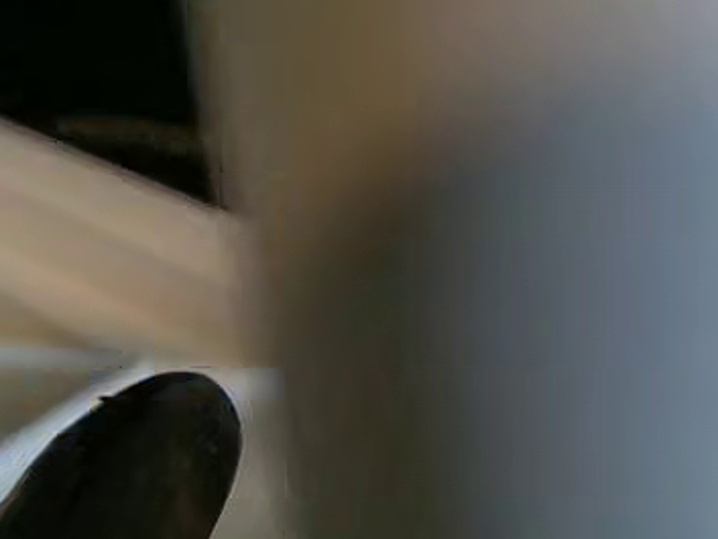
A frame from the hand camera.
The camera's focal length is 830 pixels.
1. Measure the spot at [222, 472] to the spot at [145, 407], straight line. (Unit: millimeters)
12mm
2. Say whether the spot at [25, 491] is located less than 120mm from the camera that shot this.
yes
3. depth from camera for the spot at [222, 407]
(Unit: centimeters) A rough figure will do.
10cm
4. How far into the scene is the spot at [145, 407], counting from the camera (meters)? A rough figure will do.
0.09m
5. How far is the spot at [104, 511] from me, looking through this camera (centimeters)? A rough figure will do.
7cm
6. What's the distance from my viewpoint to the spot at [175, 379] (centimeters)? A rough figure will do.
10cm
